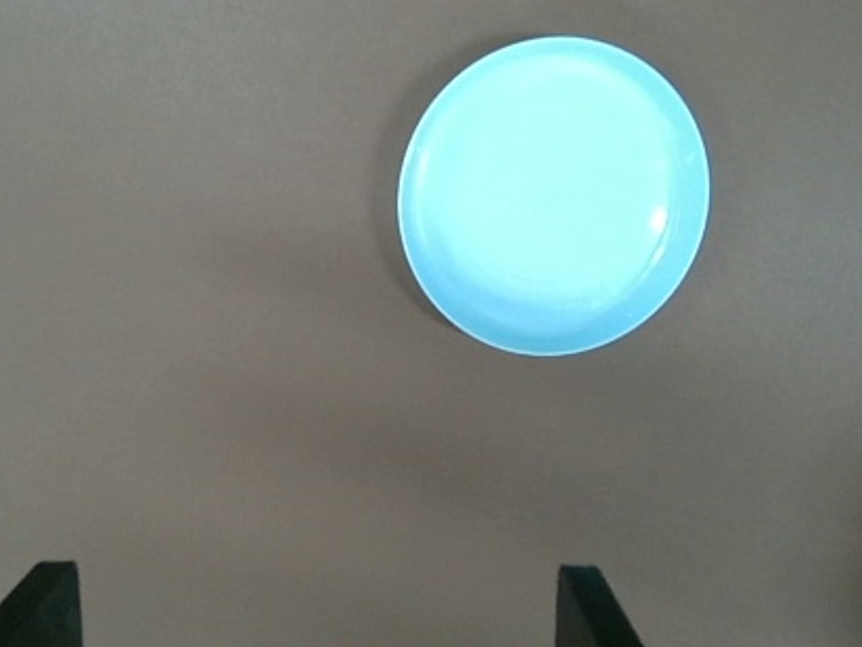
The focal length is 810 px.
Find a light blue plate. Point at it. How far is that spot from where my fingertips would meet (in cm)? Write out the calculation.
Where the fingertips would meet: at (317, 611), depth: about 16.4 cm
Light blue plate: at (555, 179), depth: about 48.5 cm
Forward = object depth - fingertip depth = 48.5 - 16.4 = 32.1 cm
Right of the fingertips: about 12.2 cm
Down from the fingertips: about -13.7 cm
Distance = sqrt(forward^2 + right^2 + down^2) = sqrt(32.1^2 + 12.2^2 + (-13.7)^2) = 37.0 cm
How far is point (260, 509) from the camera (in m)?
0.52
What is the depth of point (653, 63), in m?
0.48
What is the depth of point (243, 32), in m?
0.46
